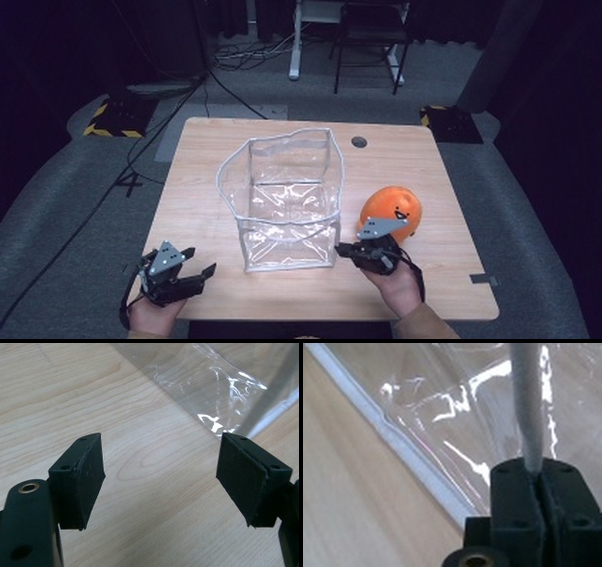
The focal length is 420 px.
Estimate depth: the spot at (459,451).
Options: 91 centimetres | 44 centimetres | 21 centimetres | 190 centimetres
21 centimetres

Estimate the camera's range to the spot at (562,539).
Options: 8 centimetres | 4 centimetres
8 centimetres

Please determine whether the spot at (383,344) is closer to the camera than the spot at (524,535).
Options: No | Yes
No

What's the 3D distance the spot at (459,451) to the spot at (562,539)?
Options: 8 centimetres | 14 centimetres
14 centimetres

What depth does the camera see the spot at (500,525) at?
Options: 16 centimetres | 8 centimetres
8 centimetres

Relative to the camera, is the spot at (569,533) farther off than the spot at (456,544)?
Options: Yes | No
No

